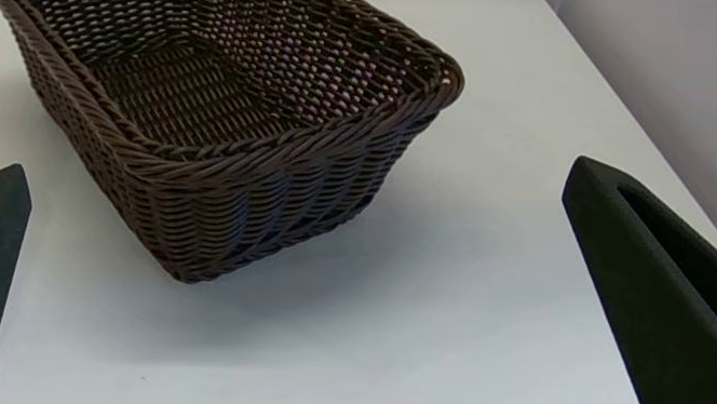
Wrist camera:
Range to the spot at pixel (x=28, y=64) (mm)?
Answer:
about 419 millimetres
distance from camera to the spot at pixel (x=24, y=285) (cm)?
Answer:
about 33.3 centimetres
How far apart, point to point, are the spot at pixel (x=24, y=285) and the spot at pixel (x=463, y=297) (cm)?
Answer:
about 22.6 centimetres
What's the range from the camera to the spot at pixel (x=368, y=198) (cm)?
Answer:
about 39.9 centimetres
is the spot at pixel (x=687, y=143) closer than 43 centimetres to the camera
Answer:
no
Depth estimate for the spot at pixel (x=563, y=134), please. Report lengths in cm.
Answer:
about 51.3 centimetres
